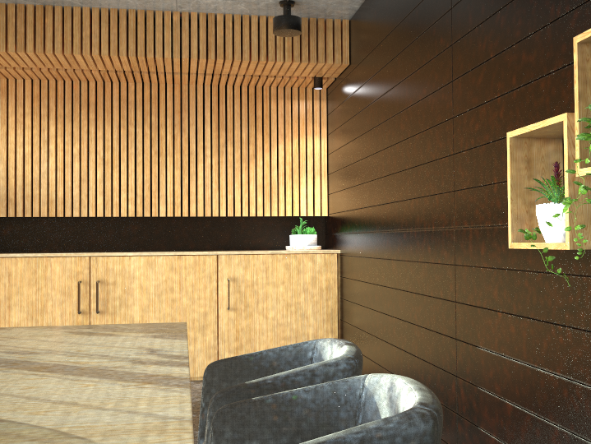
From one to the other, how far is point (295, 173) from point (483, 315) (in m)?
4.38

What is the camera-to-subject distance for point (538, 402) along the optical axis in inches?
130

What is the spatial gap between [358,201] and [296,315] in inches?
57.3

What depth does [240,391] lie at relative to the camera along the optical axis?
8.74 feet

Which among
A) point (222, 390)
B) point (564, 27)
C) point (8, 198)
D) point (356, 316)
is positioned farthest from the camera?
point (8, 198)

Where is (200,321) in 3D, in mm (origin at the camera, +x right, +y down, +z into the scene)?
(-940, 987, 7236)

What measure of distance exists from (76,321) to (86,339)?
153 inches

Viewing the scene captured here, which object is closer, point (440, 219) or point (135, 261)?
point (440, 219)

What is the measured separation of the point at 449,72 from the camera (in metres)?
4.39

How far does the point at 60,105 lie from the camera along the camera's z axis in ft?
25.2

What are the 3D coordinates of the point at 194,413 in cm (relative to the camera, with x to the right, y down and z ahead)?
(-81, 153, 586)

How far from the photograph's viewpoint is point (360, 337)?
21.8 feet

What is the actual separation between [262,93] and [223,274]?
86.7 inches

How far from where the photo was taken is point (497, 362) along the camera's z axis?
3.73m

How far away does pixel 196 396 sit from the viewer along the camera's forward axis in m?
6.48

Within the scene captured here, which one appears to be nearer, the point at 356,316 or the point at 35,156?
the point at 356,316

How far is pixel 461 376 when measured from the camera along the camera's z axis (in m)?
4.22

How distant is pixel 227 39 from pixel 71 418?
543 cm

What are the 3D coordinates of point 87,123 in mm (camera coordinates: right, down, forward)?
(-2187, -1034, 7740)

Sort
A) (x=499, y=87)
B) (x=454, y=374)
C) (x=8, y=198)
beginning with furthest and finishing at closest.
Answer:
(x=8, y=198) → (x=454, y=374) → (x=499, y=87)

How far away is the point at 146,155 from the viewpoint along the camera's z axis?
7.79 metres

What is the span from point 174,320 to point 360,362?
4618 millimetres

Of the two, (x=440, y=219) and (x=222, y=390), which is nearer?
(x=222, y=390)
